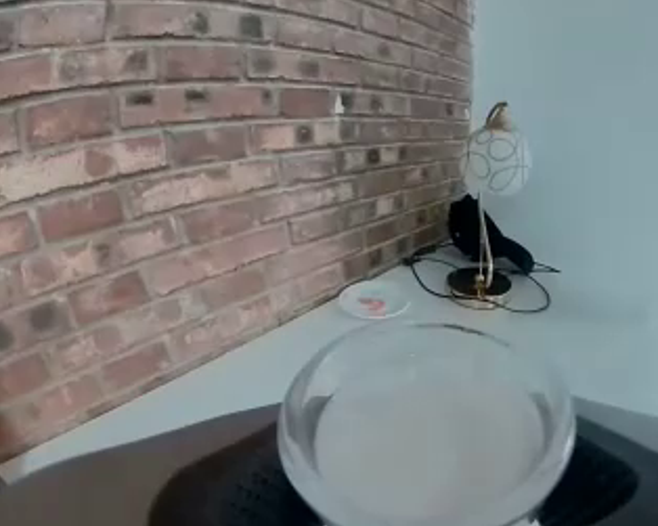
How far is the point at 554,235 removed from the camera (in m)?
0.754

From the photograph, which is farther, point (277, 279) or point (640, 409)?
point (277, 279)

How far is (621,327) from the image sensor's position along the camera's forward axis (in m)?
0.444

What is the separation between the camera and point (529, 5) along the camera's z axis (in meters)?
0.597

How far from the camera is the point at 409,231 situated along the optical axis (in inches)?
32.27

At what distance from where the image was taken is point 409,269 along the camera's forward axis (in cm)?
79.1

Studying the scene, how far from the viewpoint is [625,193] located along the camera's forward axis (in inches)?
22.21

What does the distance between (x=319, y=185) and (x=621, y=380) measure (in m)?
0.639

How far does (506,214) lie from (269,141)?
0.730 m

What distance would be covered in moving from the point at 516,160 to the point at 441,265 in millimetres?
402

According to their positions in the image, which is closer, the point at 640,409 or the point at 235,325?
the point at 640,409

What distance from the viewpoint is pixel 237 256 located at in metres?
0.545

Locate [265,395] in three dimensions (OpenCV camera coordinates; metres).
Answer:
(-0.102, 0.198, 0.479)

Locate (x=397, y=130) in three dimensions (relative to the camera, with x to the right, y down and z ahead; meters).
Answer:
(0.147, -0.309, 0.688)

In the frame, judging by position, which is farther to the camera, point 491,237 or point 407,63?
point 491,237

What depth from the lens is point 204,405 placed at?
0.470m

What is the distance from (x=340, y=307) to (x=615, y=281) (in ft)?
2.499

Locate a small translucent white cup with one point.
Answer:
(422,449)
